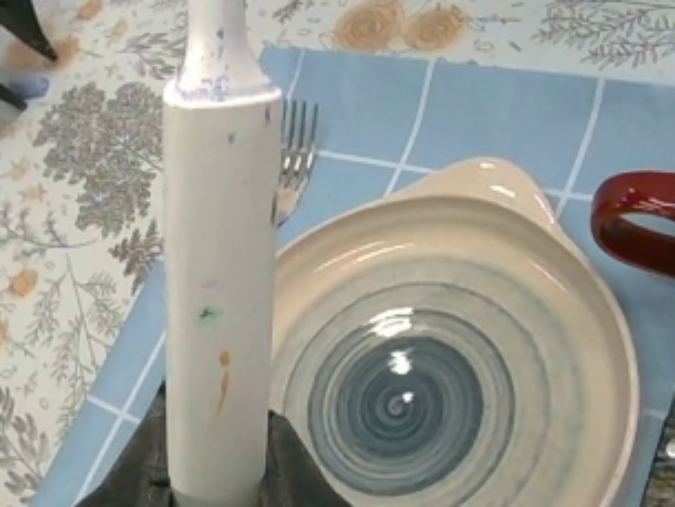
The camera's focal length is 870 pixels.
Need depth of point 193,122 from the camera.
Its depth is about 89 mm.

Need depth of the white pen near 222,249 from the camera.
Its depth is about 95 mm.

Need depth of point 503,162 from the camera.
Its depth is about 379 mm.

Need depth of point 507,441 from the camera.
Its depth is about 337 mm.

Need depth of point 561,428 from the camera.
Its depth is about 331 mm.

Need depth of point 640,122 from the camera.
Its depth is about 388 mm.

